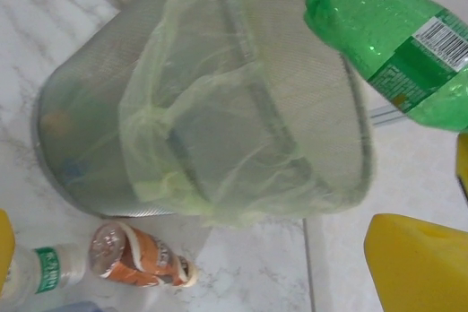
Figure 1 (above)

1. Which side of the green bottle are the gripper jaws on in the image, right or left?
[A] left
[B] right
[A] left
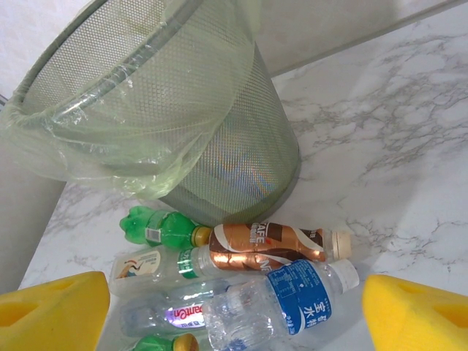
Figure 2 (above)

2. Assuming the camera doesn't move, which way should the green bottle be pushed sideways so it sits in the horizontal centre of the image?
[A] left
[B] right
[B] right
